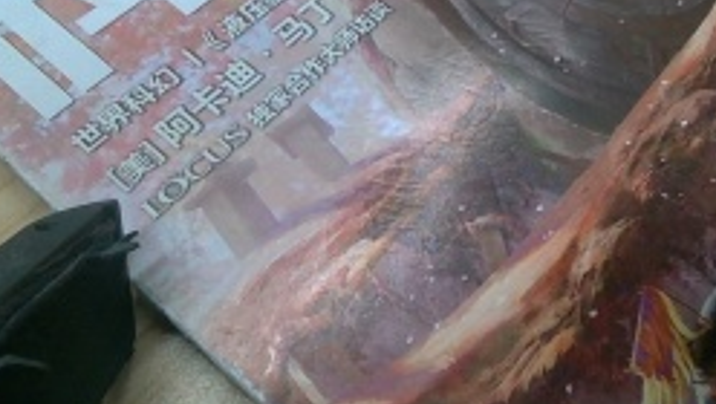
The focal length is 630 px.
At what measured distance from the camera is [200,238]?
0.10 m

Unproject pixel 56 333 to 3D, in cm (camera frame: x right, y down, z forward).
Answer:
(-3.3, 1.4, 6.9)

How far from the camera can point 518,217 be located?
0.11 meters

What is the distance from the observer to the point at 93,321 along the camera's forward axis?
7.6 centimetres

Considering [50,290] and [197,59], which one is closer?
[50,290]

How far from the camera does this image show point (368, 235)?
10.3 cm

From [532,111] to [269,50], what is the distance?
50mm

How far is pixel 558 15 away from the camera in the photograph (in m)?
0.12

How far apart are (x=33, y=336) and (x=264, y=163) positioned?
0.163ft

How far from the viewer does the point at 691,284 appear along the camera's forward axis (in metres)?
0.10

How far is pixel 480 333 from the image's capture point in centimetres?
9.7

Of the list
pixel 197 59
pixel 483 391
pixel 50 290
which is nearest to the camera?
pixel 50 290

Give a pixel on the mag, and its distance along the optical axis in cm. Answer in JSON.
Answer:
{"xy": [440, 177], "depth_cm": 10.8}

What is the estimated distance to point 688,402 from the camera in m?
0.09

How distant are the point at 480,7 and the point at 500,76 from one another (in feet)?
0.06

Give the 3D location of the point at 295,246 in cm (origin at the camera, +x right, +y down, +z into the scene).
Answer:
(-1.0, 0.7, 10.1)

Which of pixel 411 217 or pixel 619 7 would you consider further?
pixel 619 7

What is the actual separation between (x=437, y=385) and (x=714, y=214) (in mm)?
58
